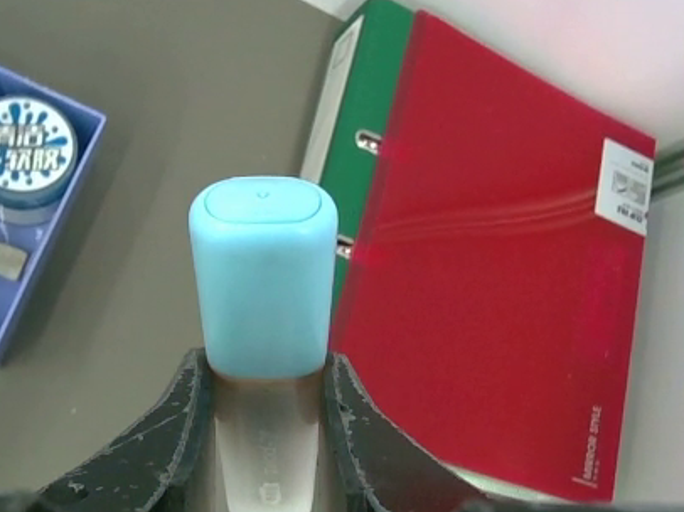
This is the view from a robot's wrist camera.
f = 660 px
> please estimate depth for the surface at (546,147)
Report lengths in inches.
21.0in
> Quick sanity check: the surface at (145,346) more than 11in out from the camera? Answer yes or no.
Yes
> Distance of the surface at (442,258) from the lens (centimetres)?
46.9cm
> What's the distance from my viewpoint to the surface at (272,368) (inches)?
4.9in
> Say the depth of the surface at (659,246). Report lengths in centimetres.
59.4cm
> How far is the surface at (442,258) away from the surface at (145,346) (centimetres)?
21.6cm
